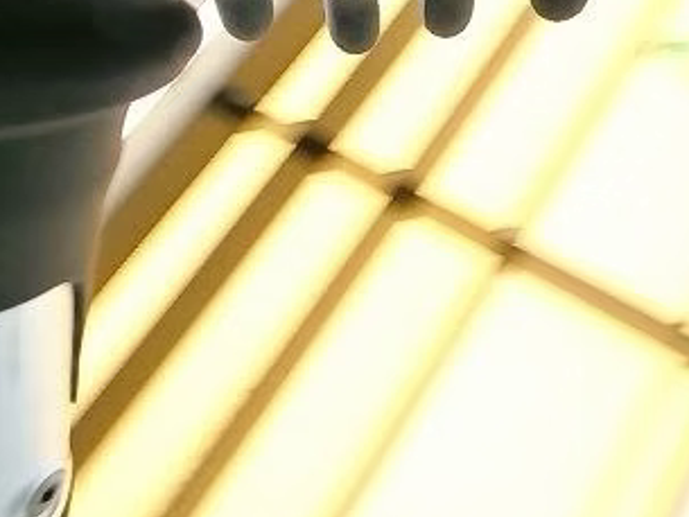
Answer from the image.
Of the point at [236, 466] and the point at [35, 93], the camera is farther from the point at [236, 466].
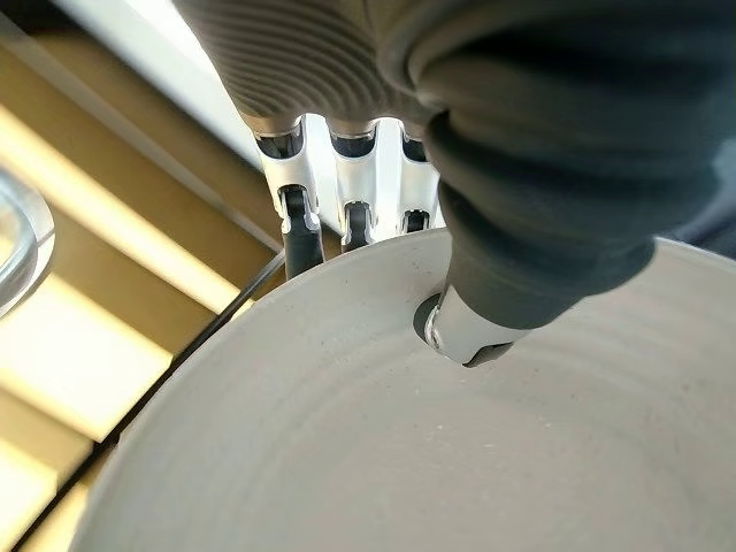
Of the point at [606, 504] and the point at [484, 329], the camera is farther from the point at [606, 504].
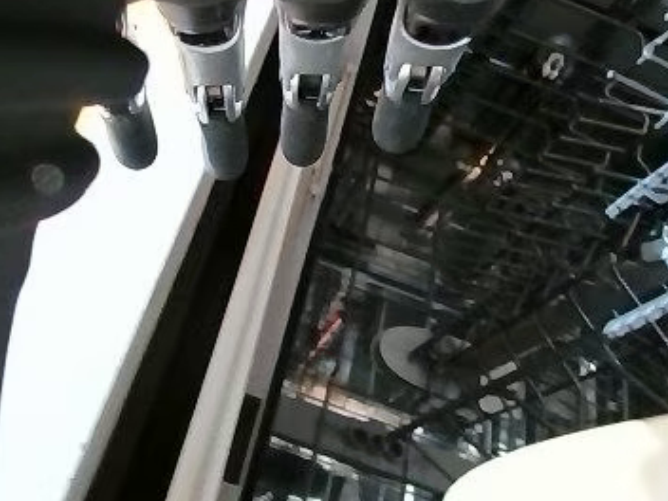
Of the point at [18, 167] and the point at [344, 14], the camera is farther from the point at [344, 14].
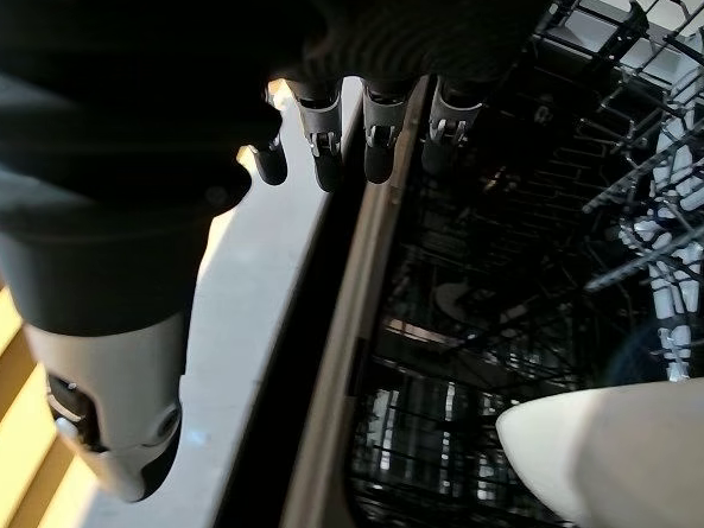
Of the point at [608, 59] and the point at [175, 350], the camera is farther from the point at [608, 59].
